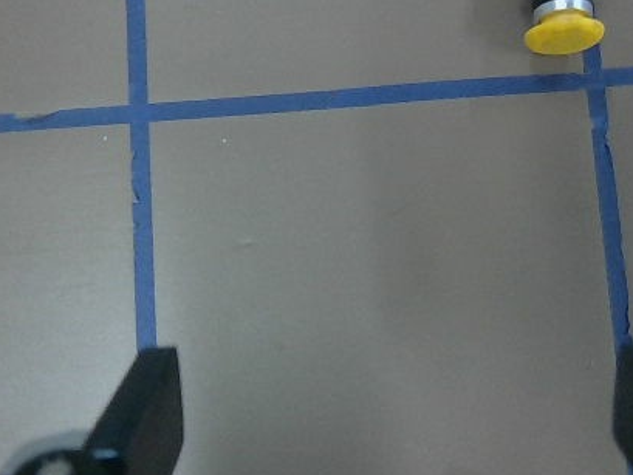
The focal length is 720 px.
### What's the z-distance of the spot at [330, 367] from the camera?
0.366 m

### Please report the distance between the lens and the spot at [167, 294].
0.369 m

### Judging from the image, how far is the spot at [0, 471] from the spot at [181, 113]?
0.197 m

### Which is closest to the camera between the spot at [82, 169] and the spot at [96, 463]?
The spot at [96, 463]

